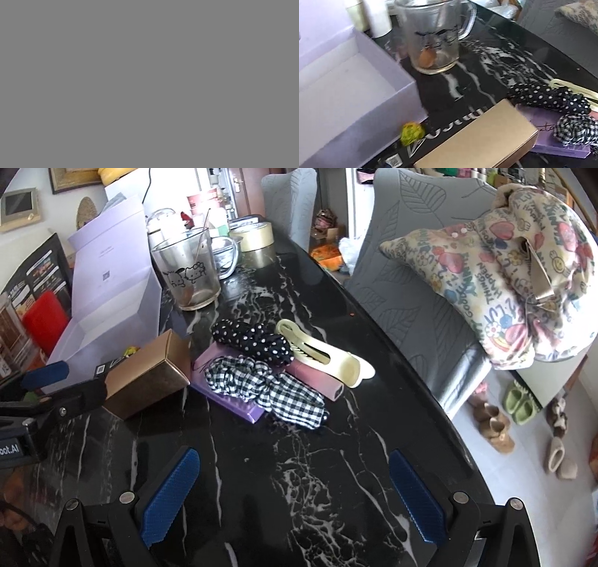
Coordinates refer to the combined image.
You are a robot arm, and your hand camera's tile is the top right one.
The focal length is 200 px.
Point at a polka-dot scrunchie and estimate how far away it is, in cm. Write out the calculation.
Position in the image: (550, 96)
Opposite edges: (548, 109), (552, 87)
Apparent size = √((552 - 548)² + (109 - 87)²) = 22 px
True size ≈ 2.5 cm
Distance from the camera = focal length × true size / apparent size = 200 × 2.5 / 22 = 22.7 cm
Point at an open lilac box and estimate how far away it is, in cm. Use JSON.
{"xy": [335, 98], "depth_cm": 25.1}
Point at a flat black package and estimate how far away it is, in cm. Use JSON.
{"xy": [426, 143], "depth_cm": 17.2}
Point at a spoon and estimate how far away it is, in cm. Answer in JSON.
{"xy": [427, 58], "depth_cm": 25.9}
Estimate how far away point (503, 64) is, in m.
0.30
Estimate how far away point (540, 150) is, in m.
0.20
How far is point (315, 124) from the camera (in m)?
0.22
